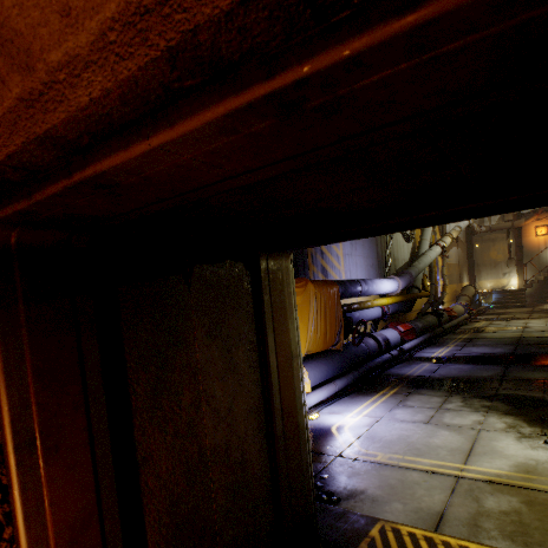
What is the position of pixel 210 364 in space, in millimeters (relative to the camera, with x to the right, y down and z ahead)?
(-352, 528, 2163)

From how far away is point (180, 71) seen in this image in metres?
0.68

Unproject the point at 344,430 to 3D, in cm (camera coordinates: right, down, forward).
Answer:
(109, 242, 549)

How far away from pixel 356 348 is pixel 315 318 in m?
2.08

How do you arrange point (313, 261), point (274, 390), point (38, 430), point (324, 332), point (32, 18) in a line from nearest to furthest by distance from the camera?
point (32, 18) < point (38, 430) < point (274, 390) < point (324, 332) < point (313, 261)

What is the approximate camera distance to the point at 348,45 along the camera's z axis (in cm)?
56

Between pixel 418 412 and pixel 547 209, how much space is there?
27454 mm

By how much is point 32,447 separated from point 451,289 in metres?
25.7

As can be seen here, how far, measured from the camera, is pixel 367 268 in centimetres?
1331

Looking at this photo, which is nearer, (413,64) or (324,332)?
(413,64)

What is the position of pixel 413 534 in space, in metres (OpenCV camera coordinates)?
(1.17, 2.19, 2.85)

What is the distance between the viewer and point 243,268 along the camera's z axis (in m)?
2.49

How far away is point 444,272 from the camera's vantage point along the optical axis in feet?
68.5

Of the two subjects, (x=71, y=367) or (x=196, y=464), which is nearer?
(x=71, y=367)

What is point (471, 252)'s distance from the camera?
29.0m

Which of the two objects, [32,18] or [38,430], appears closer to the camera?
[32,18]

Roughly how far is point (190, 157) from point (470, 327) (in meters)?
17.7

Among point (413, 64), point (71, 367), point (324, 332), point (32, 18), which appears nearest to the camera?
point (413, 64)

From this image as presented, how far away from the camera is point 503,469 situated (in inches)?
146

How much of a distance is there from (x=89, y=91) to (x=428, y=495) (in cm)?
414

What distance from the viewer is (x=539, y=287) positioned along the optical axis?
26093 mm

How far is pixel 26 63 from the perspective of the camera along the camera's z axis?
2.81 ft

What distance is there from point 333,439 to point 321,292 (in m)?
3.57
